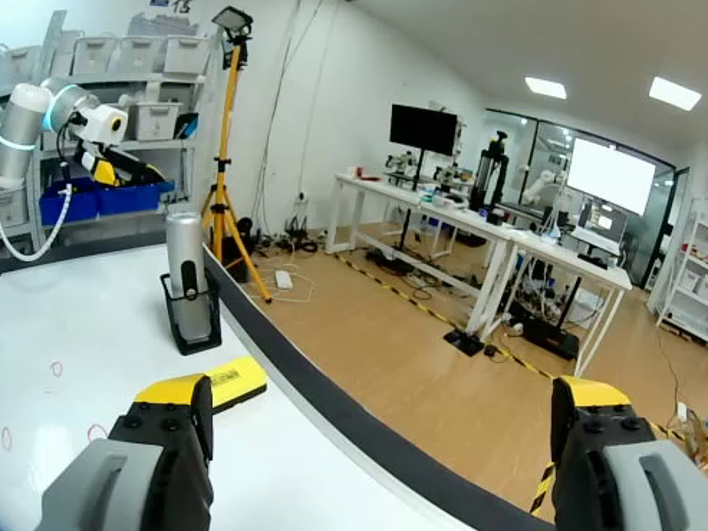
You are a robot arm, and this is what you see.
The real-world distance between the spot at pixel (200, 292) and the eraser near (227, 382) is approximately 12.9 cm.
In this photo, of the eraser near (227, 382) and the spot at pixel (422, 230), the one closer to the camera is the eraser near (227, 382).
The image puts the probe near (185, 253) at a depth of 35.4 cm.
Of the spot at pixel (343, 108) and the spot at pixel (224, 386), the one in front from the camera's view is the spot at pixel (224, 386).
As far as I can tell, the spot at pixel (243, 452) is 26.6 cm from the camera.
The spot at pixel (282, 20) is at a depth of 207.7 cm.
